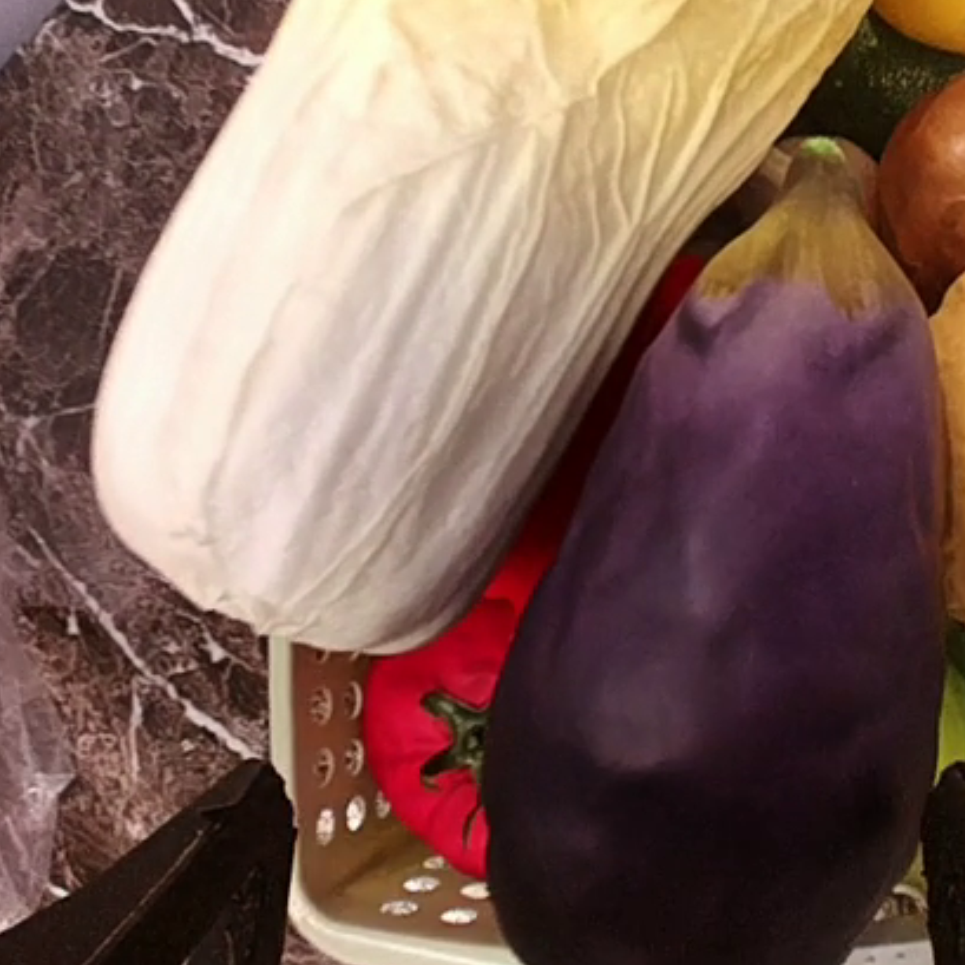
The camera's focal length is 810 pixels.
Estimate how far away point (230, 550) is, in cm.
10.5
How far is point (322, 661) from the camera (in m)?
0.170
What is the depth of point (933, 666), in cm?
10.3
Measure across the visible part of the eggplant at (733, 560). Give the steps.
True size ≈ 5.6 cm
Endpoints: (564, 544), (940, 580)
Size in pixels = √((940 − 564)² + (580 − 544)²) = 378 px
